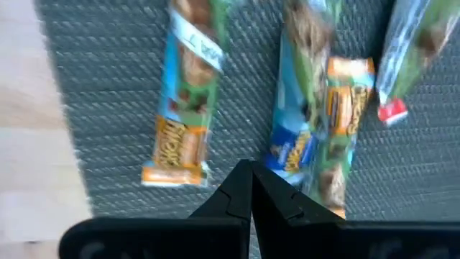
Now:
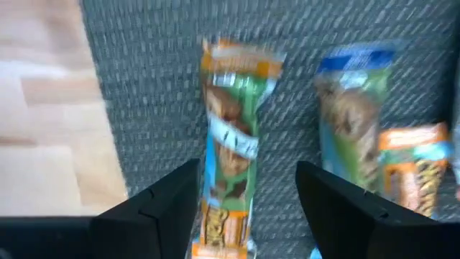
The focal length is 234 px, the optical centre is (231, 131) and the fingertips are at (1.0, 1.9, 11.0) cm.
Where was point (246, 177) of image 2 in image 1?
[208, 90]
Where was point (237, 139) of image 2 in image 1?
[203, 43]
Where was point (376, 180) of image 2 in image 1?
[320, 101]
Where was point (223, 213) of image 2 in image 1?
[180, 129]
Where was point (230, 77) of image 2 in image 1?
out of view
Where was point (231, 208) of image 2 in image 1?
[189, 124]
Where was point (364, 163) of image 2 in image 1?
[316, 81]
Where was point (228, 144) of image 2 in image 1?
[193, 47]
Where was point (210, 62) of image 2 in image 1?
out of view
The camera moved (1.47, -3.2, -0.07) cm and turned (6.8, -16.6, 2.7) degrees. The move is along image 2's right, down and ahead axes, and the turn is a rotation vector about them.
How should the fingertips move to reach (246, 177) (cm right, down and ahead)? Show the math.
Same point in image 1: (208, 90)
Lens distortion: small
Without the rotation = (208, 90) rotated by (-6.8, 16.6, -2.7) degrees = (275, 118)
Shift in y = 118 - 177 = -59 px
Pixels from centre = 118 - 131 = -13 px
Depth = (focal length * move down - pixels from centre * move ahead) / shift = (234 * (-3.2) - (-13) * (-0.07)) / (-59) = (-748.8 - 0.91) / (-59) = -749.71 / (-59) = 12.7 cm
Right of the camera = (x - centre x) * depth / focal length = (246 - 231) * 12.7 / 234 = 0.8 cm
Down from the camera = (y - centre y) * depth / focal length = (177 - 131) * 12.7 / 234 = 2.5 cm
Offset = (right, down, depth) - fingertips = (0.8, 2.5, 12.7) - (1.0, 1.9, 11.0) = (-0.2, 0.6, 1.7) cm
Would the fingertips close on that exact spot? maybe
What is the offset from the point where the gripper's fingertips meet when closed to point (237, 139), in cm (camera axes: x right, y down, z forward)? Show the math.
Same point in image 1: (203, 43)
Lens distortion: small
Without the rotation = (203, 43) rotated by (-6.8, 16.6, -2.7) degrees = (268, 73)
Shift in y = 73 - 139 = -66 px
Pixels from centre = 73 - 131 = -58 px
Depth = (focal length * move down - pixels from centre * move ahead) / shift = (234 * (-3.2) - (-58) * (-0.07)) / (-66) = (-748.8 - 4.06) / (-66) = -752.86 / (-66) = 11.4 cm
Right of the camera = (x - centre x) * depth / focal length = (237 - 231) * 11.4 / 234 = 0.3 cm
Down from the camera = (y - centre y) * depth / focal length = (139 - 131) * 11.4 / 234 = 0.4 cm
Offset = (right, down, depth) - fingertips = (0.3, 0.4, 11.4) - (1.0, 1.9, 11.0) = (-0.7, -1.5, 0.4) cm
Would the fingertips close on that exact spot? maybe
